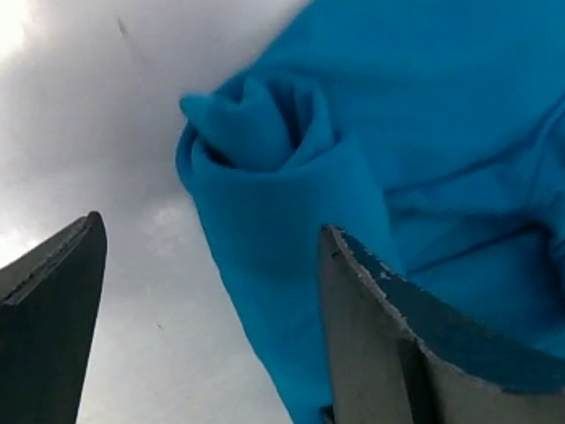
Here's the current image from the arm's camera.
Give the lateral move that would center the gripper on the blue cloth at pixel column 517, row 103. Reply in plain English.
About 0.103m right.
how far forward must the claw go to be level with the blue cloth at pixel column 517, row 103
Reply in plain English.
Something like 0.075m.
